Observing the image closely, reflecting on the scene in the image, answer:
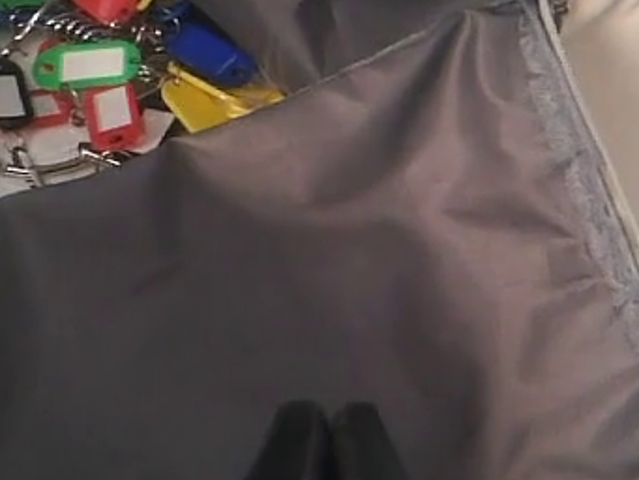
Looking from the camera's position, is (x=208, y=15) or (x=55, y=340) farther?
(x=208, y=15)

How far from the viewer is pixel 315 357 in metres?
0.340

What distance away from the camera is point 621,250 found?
0.320 m

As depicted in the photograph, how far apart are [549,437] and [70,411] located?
169 mm

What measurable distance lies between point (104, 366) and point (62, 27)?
0.636ft

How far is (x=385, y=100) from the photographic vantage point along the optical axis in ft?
1.115

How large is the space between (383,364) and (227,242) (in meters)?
0.075

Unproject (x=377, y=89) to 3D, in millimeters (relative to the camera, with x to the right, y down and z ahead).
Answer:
(21, -56, 340)

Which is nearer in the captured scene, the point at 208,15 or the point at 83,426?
the point at 83,426

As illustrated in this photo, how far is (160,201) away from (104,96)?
93 millimetres

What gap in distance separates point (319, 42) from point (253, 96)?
0.061 metres

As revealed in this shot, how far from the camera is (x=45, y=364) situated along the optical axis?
0.283 metres

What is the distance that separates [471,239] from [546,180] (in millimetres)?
37

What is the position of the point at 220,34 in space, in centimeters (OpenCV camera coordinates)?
(-4.7, -9.7, 43.3)

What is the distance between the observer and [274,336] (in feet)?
1.106

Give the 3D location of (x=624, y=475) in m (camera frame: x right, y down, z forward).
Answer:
(0.107, 0.082, 0.326)

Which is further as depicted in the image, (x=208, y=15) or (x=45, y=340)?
(x=208, y=15)

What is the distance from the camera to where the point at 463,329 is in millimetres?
352

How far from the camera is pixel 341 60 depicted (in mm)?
365

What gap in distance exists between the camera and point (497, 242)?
0.342m

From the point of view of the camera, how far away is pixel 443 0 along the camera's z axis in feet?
1.166
